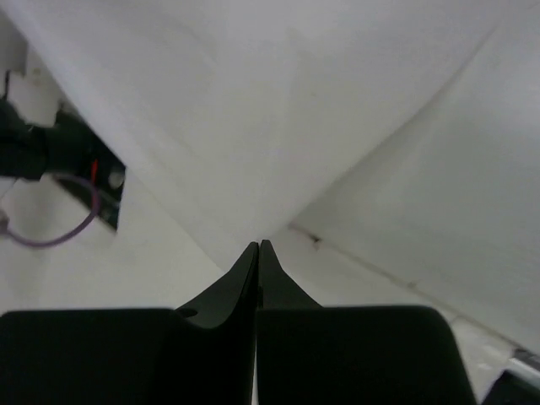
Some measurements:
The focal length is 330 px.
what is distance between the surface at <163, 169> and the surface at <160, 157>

~1.2 cm

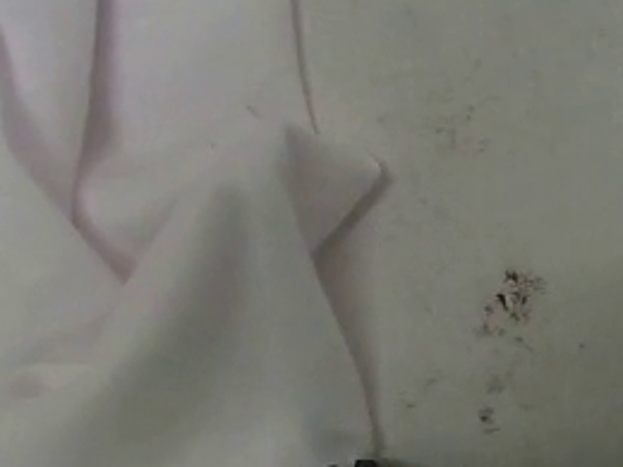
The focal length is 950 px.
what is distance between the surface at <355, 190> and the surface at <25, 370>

~7.9 cm

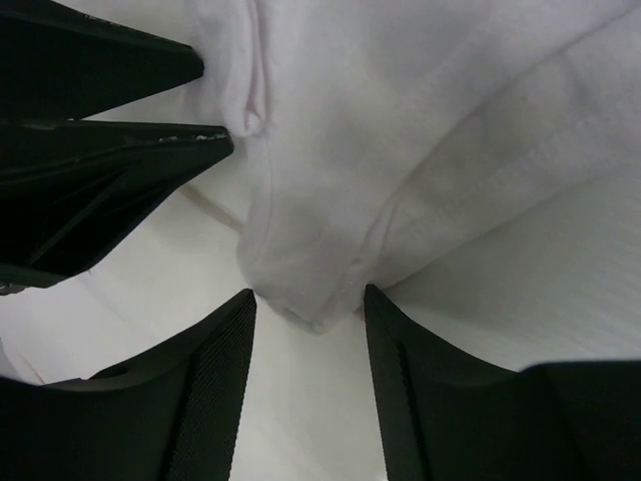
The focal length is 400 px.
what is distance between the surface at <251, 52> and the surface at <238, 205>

~6.7 cm

